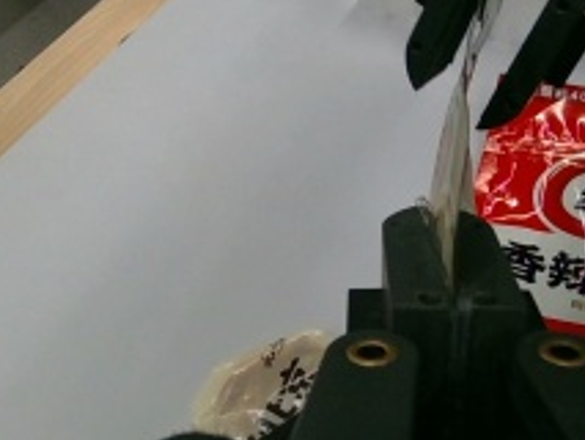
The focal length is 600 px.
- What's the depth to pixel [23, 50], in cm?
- About 159.1cm.
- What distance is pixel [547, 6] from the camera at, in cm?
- About 14.4cm from the camera.
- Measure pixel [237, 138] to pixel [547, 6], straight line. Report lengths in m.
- Roughly 0.282m.
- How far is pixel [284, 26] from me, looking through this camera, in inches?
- It's 18.4in away.
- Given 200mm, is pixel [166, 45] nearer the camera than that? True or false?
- false
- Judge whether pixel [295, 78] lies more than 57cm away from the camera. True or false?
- false
